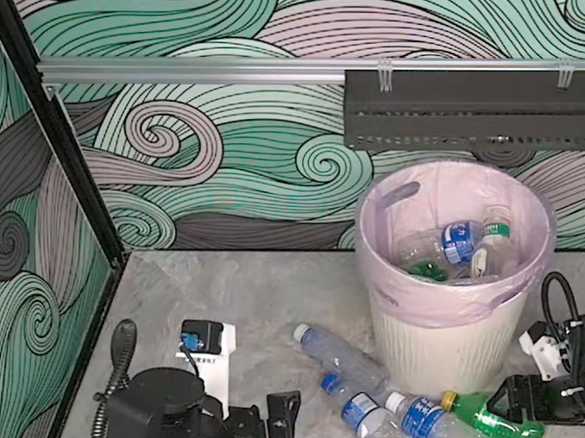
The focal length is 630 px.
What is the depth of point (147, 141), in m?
1.089
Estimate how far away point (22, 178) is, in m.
0.970
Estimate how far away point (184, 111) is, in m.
1.045
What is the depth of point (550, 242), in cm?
84.5
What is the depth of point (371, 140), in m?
1.057
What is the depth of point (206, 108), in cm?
104.0
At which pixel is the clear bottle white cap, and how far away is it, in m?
(336, 355), 1.025 m
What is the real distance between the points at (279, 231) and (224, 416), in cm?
68.9
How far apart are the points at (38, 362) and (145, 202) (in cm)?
35.2
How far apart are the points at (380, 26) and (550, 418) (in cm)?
61.5
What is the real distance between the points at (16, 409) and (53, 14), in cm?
59.1
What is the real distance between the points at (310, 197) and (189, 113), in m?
0.253
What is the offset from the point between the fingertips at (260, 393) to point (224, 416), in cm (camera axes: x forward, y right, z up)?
-10.4, -1.2, -0.6
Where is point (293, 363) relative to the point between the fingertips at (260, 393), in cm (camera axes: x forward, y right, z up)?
37.2, -1.8, -0.1
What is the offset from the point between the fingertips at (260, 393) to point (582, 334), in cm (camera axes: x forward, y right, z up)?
9.6, 38.8, 6.1
